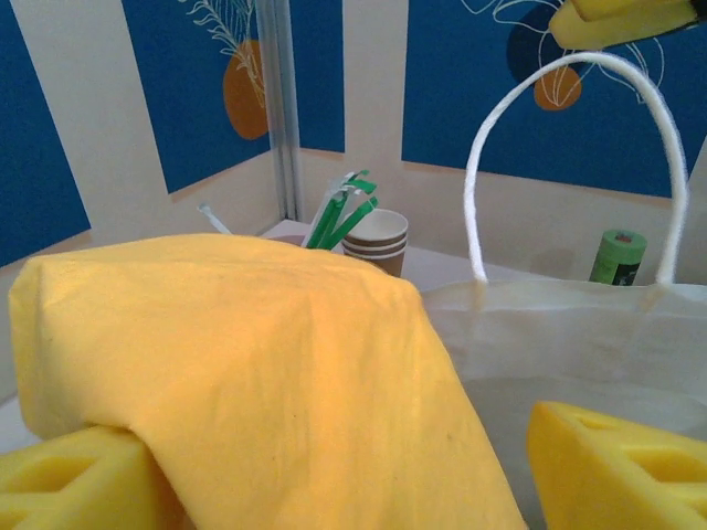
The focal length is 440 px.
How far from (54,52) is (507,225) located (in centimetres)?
65.5

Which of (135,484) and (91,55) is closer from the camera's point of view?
(135,484)

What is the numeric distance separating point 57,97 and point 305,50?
41.1 cm

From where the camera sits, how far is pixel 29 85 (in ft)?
1.462

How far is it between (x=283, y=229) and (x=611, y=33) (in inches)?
26.31

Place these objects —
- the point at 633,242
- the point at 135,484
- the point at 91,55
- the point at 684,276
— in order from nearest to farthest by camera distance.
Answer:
the point at 135,484, the point at 91,55, the point at 633,242, the point at 684,276

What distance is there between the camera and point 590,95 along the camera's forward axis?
1.941 feet

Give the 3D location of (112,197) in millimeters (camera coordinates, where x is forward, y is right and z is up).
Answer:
(555, -312, 87)

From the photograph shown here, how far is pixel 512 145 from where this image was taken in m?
0.666

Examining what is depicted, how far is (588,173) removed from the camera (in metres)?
0.636

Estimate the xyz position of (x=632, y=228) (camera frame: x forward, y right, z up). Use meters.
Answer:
(0.642, 0.415, 0.054)

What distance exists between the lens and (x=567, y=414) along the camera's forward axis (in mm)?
82

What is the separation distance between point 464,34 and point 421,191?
9.96 inches

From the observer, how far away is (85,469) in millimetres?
70

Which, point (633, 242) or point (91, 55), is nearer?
point (91, 55)

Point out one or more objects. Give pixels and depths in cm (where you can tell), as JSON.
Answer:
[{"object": "napkin", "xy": [255, 377]}, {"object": "lidless paper cup", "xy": [376, 239], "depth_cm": 52.7}]

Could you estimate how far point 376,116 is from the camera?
2.447 ft

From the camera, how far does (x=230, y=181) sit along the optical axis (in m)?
0.747
